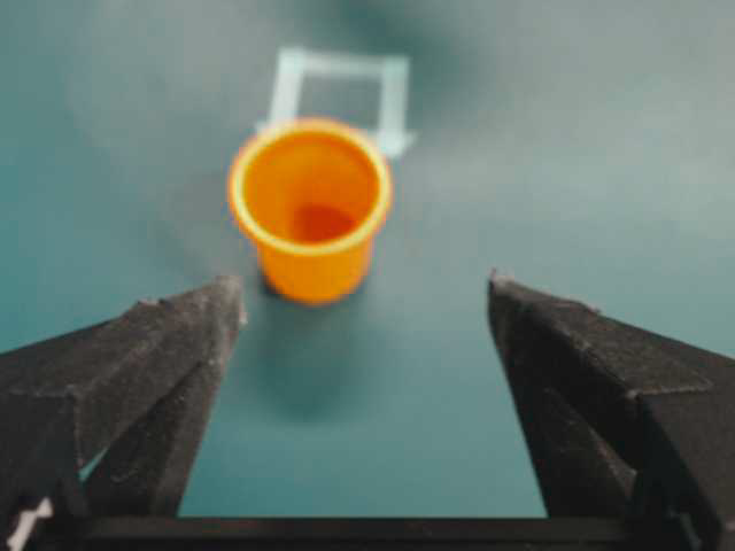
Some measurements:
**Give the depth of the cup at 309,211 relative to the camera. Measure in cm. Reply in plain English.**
The cup at 309,211 sits about 31.6 centimeters away.

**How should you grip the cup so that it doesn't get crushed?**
Gently, around its sides

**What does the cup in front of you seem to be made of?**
Probably plastic

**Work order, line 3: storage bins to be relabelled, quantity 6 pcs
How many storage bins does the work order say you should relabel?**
6 pcs

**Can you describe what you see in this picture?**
An orange cup stands on a blue-green surface beside a square outline of pale tape, with two dark gripper fingers in the foreground.

